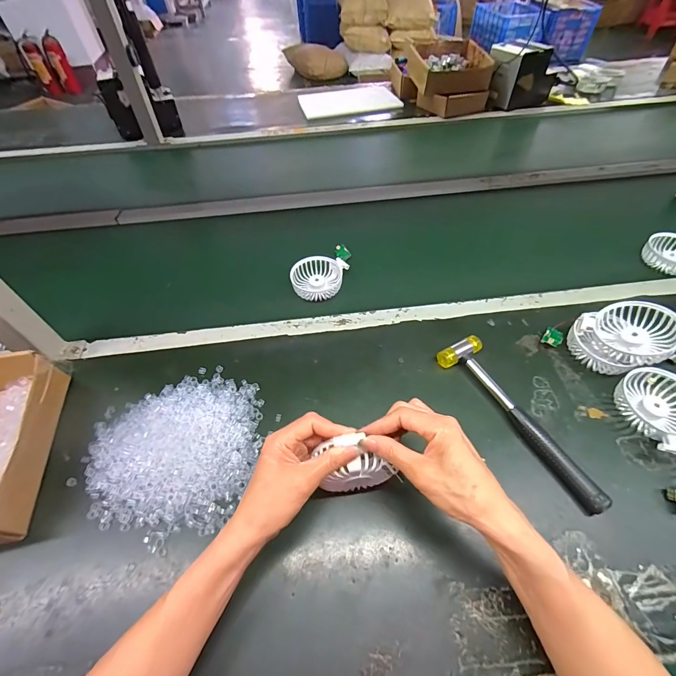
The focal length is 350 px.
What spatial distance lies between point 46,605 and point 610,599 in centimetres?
54.0

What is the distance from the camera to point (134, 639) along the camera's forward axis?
264mm

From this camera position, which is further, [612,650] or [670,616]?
[670,616]

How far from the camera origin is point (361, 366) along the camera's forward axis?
19.27 inches

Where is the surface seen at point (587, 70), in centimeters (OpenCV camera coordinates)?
(86.4, -92.8, 120.4)

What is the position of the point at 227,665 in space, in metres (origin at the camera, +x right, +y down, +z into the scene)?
(-0.098, 0.291, 0.309)

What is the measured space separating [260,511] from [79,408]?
0.324 metres

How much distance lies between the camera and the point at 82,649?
0.315 m

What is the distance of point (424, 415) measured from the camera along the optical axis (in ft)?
1.008

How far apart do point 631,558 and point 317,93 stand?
1388 mm

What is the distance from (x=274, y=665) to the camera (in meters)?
0.310

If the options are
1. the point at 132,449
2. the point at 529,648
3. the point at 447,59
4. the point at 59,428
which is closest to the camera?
the point at 529,648

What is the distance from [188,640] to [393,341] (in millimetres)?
387

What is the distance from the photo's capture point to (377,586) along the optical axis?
34.3cm

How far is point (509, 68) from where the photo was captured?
979mm

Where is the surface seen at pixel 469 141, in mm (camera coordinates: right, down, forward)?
(426, -635, 1125)

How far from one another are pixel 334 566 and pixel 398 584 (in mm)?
65

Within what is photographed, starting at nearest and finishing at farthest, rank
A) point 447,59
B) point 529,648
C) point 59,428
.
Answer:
point 529,648 → point 59,428 → point 447,59

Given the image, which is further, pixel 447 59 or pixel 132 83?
pixel 447 59

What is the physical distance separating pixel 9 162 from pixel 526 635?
1637 millimetres

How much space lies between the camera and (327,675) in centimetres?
30.5

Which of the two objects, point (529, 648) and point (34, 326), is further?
point (34, 326)

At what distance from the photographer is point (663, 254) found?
0.630 meters
